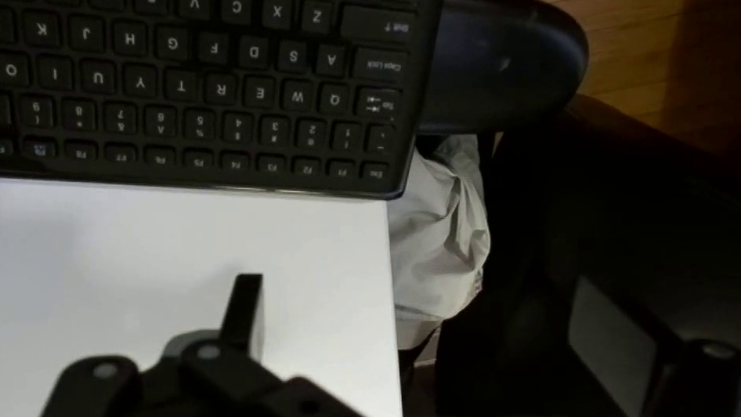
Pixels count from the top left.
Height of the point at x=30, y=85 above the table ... 1.6 centimetres
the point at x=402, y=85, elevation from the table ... 1.6 centimetres
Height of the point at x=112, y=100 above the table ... 1.5 centimetres
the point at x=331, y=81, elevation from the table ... 1.6 centimetres
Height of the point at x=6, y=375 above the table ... 0.0 centimetres
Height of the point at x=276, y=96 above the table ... 1.6 centimetres
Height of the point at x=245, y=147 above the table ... 1.6 centimetres
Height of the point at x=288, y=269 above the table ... 0.0 centimetres
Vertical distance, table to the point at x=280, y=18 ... 1.8 centimetres
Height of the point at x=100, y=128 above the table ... 1.5 centimetres
